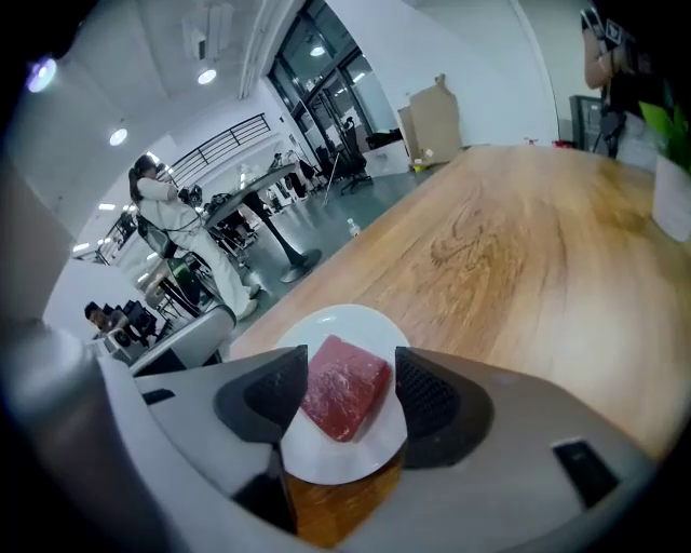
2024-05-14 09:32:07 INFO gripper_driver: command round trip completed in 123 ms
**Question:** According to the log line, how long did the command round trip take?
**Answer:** The command round trip took 123 ms.

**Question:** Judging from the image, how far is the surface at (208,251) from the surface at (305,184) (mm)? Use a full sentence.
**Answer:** A string stretched from the surface at (208,251) to the surface at (305,184) would measure 4721 mm.

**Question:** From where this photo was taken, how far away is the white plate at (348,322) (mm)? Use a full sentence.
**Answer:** The distance between the camera and the white plate at (348,322) comes out to 169 mm.

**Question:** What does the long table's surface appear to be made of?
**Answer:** Wood, or something with a wood-grain look

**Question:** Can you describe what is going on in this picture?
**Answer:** A gripper is reaching toward a reddish block that looks like raw meat at the edge of a long table. Behind it is a bright indoor space with ceiling lights, large windows and several people. A person in light clothing stands on the left, and another person is partly visible at the upper right.

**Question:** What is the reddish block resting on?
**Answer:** A white plate

